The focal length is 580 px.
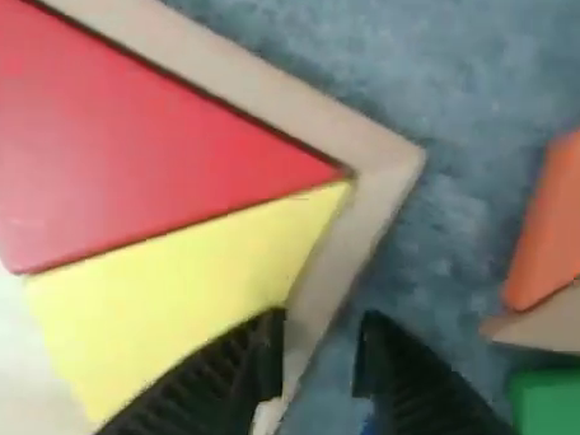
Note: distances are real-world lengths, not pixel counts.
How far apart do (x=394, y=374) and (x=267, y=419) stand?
0.041 m

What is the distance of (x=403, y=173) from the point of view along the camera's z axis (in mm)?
109

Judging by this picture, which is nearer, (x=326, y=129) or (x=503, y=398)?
(x=326, y=129)

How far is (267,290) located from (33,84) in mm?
59

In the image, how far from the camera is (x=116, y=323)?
0.395ft

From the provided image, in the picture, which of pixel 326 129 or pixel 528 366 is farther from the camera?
pixel 528 366

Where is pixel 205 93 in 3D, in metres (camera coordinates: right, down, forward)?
(-0.016, -0.023, 0.109)

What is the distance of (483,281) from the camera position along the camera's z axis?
0.123m

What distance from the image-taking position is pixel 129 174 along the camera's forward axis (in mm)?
112

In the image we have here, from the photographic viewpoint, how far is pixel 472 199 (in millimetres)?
119

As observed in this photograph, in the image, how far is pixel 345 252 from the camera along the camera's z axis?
0.115 meters

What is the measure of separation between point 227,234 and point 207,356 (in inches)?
0.93

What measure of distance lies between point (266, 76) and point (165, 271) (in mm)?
43

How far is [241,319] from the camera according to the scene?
120 millimetres

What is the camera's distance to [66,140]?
0.362 feet

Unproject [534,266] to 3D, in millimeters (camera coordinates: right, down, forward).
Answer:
(49, 10, 114)

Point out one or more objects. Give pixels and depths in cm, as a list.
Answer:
- square wooden tray (374,202): 11.2 cm
